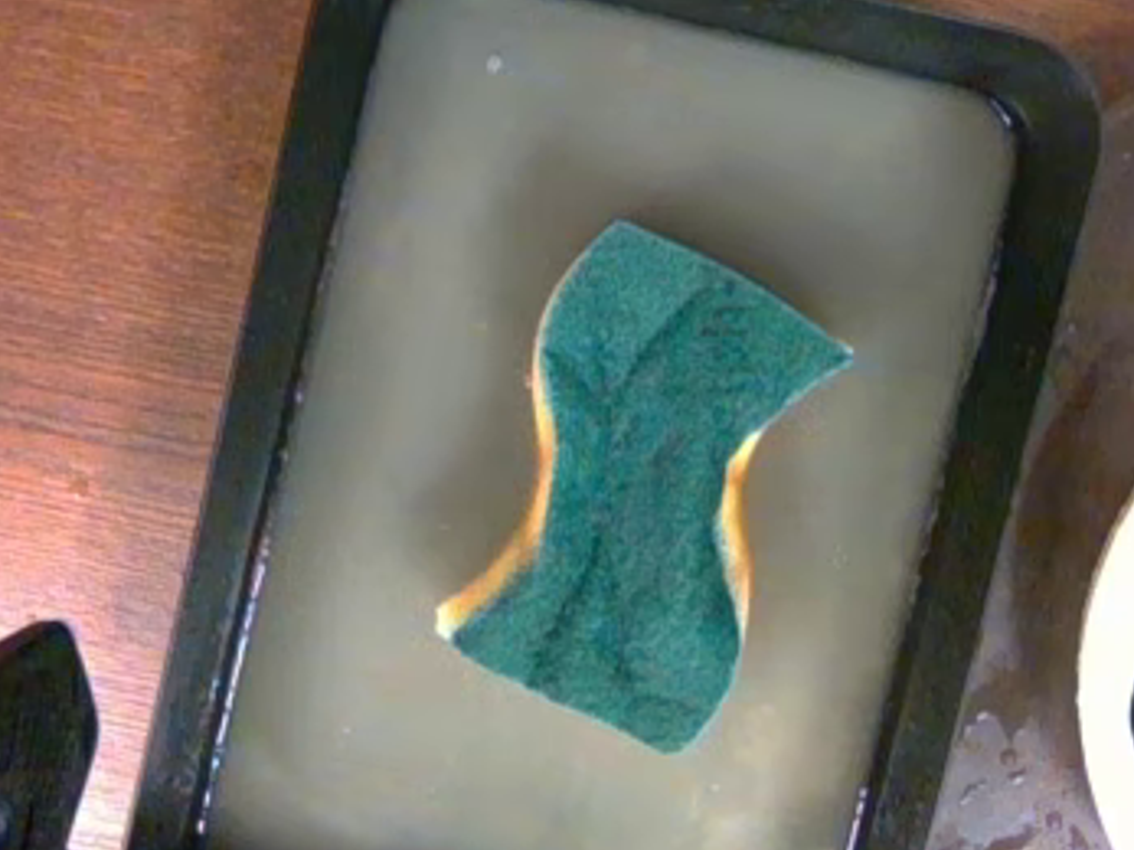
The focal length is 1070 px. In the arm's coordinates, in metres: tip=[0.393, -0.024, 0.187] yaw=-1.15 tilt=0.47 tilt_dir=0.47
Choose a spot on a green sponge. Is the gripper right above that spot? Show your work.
Green sponge: at (651, 478)
Going straight down, the gripper lands at: (631, 449)
Error right in the image ≈ 0.005 m
Error up in the image ≈ -0.008 m
Image right, in the arm's axes = (cos(yaw), sin(yaw)) = (cos(-1.15), sin(-1.15)) = (0.408, -0.913)
Image up, in the arm's axes = (-sin(yaw), cos(yaw)) = (0.913, 0.408)
Move = error right × image right + error up × image up = 0.005 × (0.408, -0.913) + (-0.008) × (0.913, 0.408) = (-0.005, -0.008) m
New position = tip + move = (0.393, -0.024) + (-0.005, -0.008) = (0.388, -0.032) m
Length of the move = √((-0.005)² + (-0.008)²) = 0.009 m
Lined up (within 0.02 m)? 0.009 < 0.02, so yes
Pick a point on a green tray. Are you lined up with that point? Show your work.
Green tray: at (276, 299)
Going straight down, the gripper lands at: (631, 449)
Error right in the image ≈ -0.091 m
Error up in the image ≈ 0.035 m
Image right, in the arm's axes = (cos(yaw), sin(yaw)) = (cos(-1.15), sin(-1.15)) = (0.408, -0.913)
Image up, in the arm's axes = (-sin(yaw), cos(yaw)) = (0.913, 0.408)
Move = error right × image right + error up × image up = -0.091 × (0.408, -0.913) + 0.035 × (0.913, 0.408) = (-0.005, 0.097) m
New position = tip + move = (0.393, -0.024) + (-0.005, 0.097) = (0.388, 0.073) m
Length of the move = √((-0.005)² + 0.097²) = 0.097 m
Lined up (within 0.02 m)? 0.097 ≥ 0.02, so no
